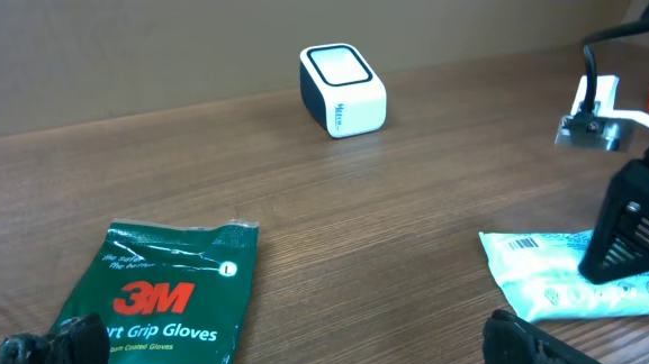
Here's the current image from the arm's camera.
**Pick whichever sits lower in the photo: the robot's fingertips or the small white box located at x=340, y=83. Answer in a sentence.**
The robot's fingertips are lower in the photo.

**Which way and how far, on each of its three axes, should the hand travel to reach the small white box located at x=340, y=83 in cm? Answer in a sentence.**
Shift 5.3 cm to the right, 0.4 cm up and 41.6 cm forward.

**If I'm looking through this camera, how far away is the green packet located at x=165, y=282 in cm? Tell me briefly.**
Depth: 28.0 cm.

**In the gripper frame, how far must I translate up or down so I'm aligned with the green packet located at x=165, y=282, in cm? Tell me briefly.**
Go 10.6 cm down.

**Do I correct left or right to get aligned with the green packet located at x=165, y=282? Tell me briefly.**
left

